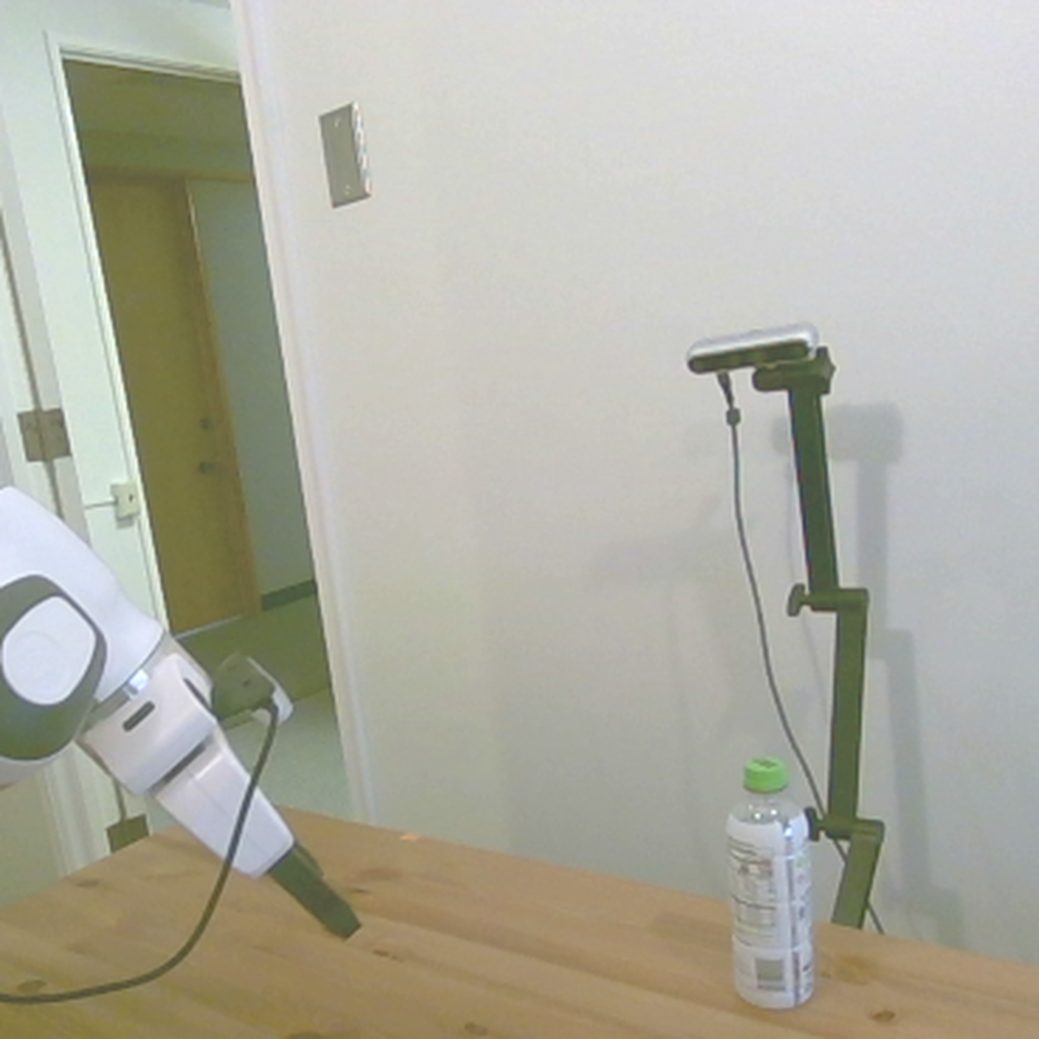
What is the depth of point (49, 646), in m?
0.577
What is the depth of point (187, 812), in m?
0.619
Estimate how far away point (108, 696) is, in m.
0.648
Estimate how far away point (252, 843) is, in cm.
63.0
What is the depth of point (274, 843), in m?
0.634
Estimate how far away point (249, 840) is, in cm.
62.9
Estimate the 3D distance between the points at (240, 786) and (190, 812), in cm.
3.1
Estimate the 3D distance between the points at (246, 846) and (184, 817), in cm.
3.9
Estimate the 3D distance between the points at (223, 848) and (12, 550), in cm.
20.1
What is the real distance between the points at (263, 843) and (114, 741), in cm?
10.3
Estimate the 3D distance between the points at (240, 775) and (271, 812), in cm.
2.8
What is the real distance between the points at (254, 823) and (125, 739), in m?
0.088
